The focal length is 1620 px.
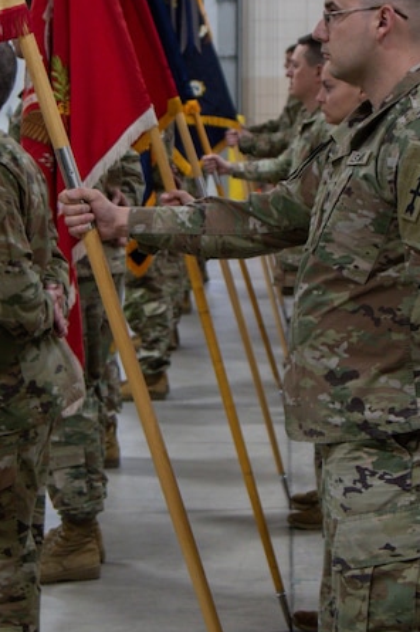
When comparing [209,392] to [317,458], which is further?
[209,392]

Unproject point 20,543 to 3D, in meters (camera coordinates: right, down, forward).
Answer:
(-0.45, 0.54, 3.85)

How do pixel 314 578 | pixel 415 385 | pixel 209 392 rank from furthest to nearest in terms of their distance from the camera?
pixel 209 392
pixel 314 578
pixel 415 385

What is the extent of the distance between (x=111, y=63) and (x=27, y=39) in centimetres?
116

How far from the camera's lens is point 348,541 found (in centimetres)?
305

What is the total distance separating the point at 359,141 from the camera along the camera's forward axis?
123 inches

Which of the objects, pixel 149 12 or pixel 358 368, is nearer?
pixel 358 368

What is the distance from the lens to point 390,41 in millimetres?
3111

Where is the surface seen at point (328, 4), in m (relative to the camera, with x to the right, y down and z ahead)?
(0.23, -0.60, 3.12)

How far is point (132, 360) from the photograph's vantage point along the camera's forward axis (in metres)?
3.35

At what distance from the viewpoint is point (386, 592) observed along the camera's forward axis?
302 centimetres

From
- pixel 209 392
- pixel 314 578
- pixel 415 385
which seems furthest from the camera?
pixel 209 392

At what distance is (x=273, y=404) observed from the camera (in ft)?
31.0

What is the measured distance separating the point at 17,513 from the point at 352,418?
112cm

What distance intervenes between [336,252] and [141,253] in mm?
3816

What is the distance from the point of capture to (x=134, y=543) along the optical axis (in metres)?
6.16

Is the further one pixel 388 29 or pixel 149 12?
pixel 149 12

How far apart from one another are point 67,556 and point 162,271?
12.7 ft

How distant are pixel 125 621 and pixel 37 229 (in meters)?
1.83

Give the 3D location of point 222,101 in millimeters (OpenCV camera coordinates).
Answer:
(73, -1292, 9774)

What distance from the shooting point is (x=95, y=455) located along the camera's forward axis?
5.79 meters

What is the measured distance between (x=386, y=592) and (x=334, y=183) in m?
0.77

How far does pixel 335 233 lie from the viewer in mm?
3052
